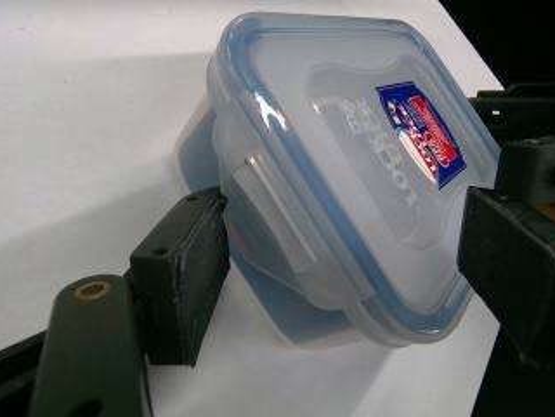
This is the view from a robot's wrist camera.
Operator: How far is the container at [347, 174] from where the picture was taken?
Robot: 94 millimeters
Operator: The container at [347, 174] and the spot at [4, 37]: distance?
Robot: 109 millimeters
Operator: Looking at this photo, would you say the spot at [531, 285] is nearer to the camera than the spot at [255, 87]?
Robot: Yes
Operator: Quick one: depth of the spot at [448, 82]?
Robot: 153 millimeters
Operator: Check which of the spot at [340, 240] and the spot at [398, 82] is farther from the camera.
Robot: The spot at [398, 82]
